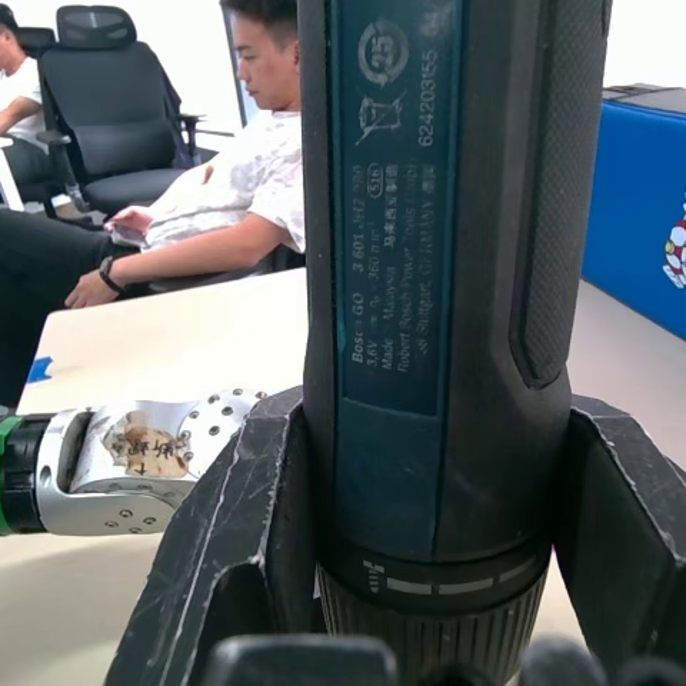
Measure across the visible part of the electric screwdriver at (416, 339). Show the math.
Physical size ~ 3.1 cm
Endpoints: (309, 339), (569, 339)
Apparent size = 569 - 309 = 260 px
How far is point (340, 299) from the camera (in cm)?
6.4
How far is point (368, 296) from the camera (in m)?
0.063
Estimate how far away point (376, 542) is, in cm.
7.3
